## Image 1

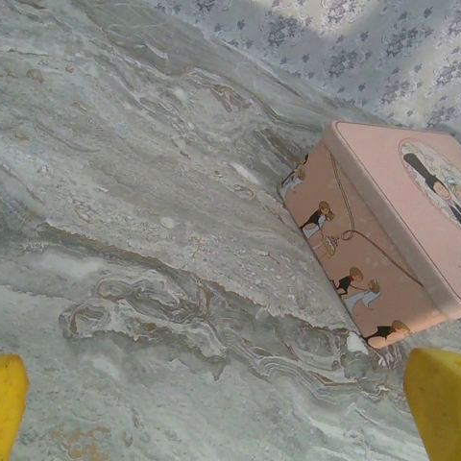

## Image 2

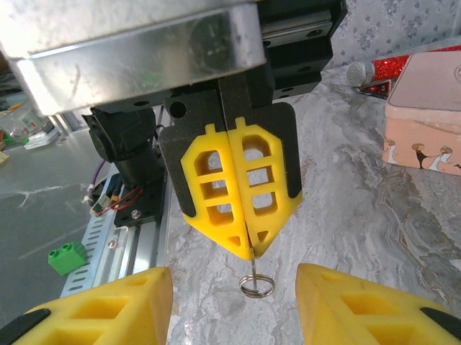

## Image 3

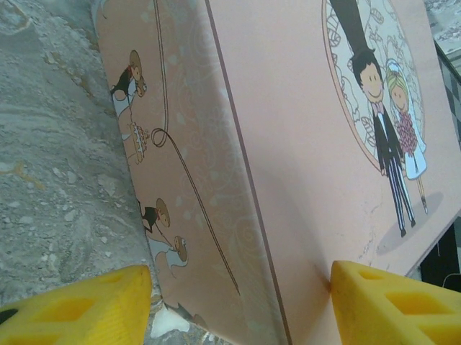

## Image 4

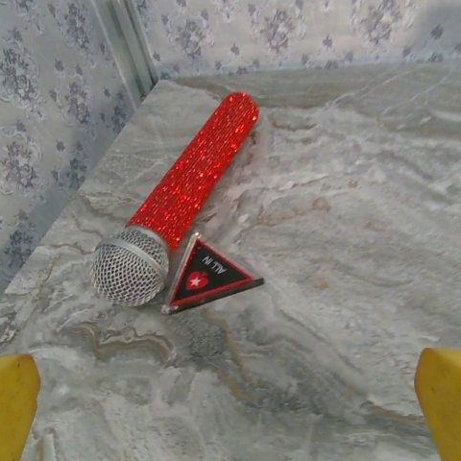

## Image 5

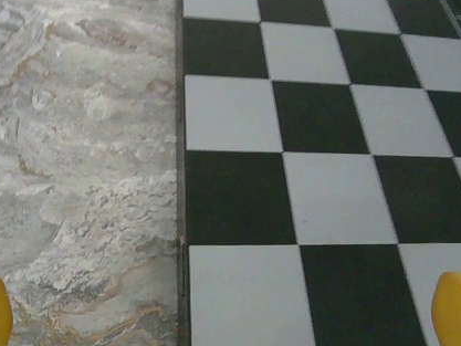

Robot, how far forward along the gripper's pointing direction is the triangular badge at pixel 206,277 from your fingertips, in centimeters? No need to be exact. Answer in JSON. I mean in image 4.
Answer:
{"estimate_cm": 15}
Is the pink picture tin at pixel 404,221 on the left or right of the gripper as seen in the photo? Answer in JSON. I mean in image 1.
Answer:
{"estimate": "right"}
